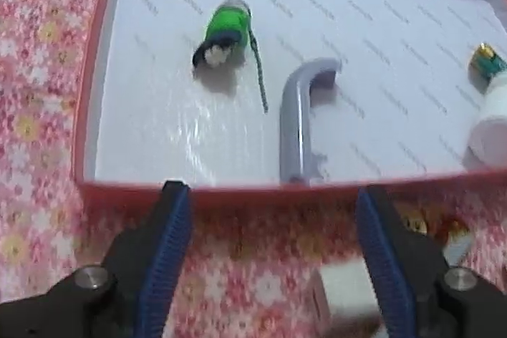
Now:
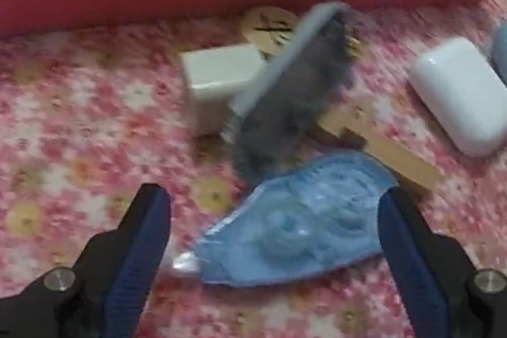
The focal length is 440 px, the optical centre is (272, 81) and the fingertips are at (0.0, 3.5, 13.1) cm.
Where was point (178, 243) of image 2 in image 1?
out of view
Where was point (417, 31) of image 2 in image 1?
out of view
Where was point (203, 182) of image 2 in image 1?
out of view
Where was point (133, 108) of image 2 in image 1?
[263, 303]
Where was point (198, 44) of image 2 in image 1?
[326, 238]
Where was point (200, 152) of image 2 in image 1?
out of view
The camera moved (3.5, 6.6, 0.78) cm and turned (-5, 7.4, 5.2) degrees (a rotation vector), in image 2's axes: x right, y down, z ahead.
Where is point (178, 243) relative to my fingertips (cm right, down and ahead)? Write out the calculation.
Same point in image 1: out of view, so can't triangulate
Estimated depth ~ 13.6 cm
Right of the camera ~ -3.1 cm
Down from the camera ~ 5.3 cm
From the fingertips = (right, down, depth) - fingertips = (-3.1, 5.3, 13.6) - (0.0, 3.5, 13.1) = (-3.1, 1.8, 0.5) cm
Between the fingers? no
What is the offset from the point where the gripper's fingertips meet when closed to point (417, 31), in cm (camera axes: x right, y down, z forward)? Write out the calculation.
Same point in image 1: out of view, so can't triangulate
Estimated depth ~ 21.8 cm
Right of the camera ~ 7.5 cm
Down from the camera ~ -2.6 cm
From the fingertips = (right, down, depth) - fingertips = (7.5, -2.6, 21.8) - (0.0, 3.5, 13.1) = (7.5, -6.1, 8.7) cm
Between the fingers? no
